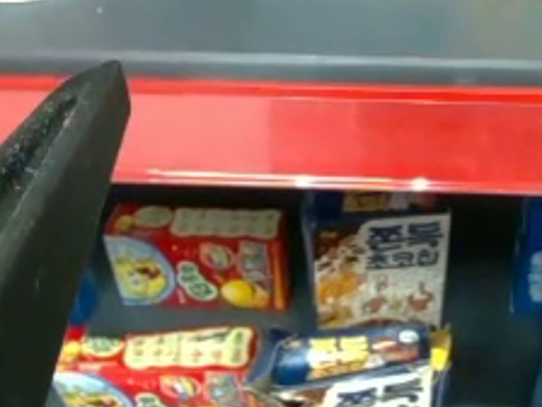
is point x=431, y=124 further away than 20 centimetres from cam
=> Yes.
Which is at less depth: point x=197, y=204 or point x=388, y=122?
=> point x=388, y=122
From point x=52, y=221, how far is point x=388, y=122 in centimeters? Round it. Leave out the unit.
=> 21
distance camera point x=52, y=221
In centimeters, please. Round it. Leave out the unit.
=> 10
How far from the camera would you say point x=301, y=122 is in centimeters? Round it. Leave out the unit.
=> 30
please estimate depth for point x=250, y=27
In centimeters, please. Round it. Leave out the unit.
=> 32
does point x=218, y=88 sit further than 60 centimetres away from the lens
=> No.
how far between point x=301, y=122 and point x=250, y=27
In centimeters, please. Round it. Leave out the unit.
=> 5
